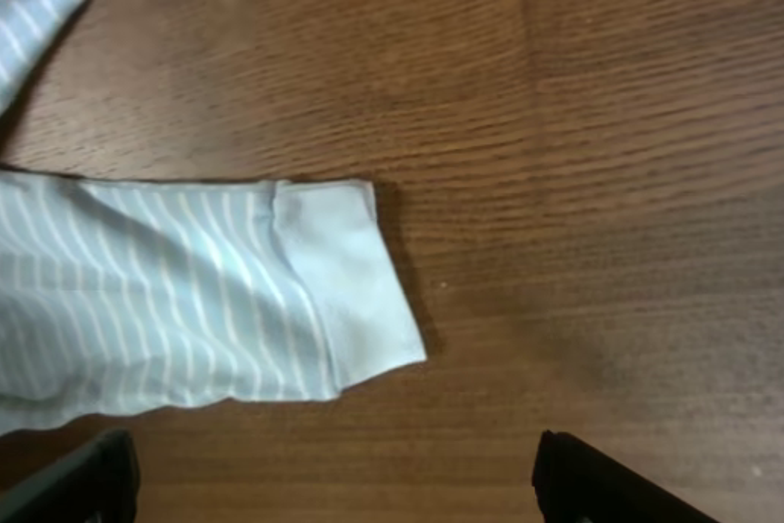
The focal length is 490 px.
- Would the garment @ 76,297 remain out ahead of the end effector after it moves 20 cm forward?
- No
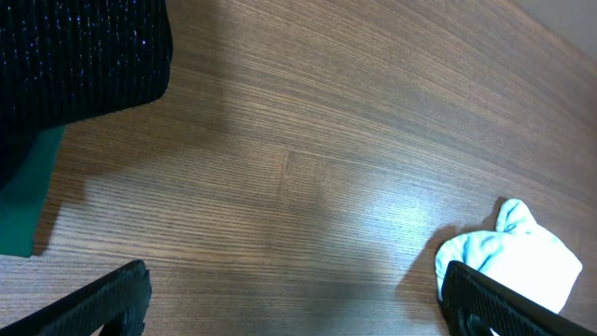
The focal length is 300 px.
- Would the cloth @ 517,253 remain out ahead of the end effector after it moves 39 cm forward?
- No
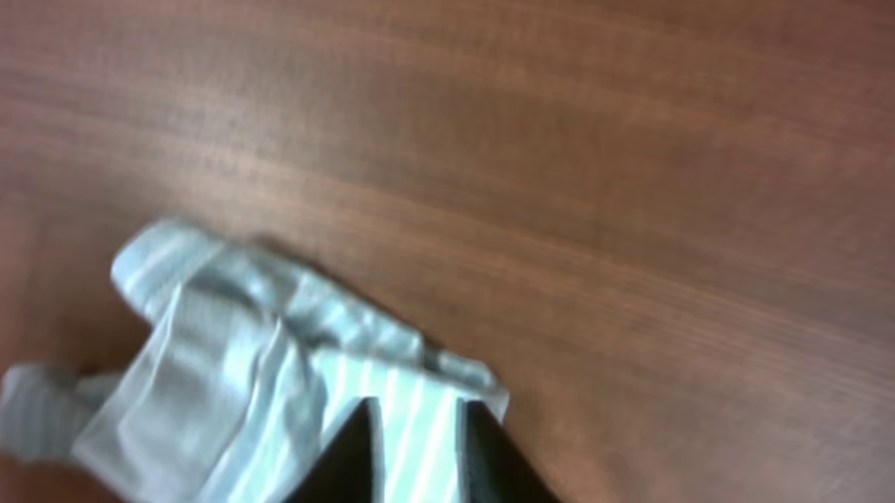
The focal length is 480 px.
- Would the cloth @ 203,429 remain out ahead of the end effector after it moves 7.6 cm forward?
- No
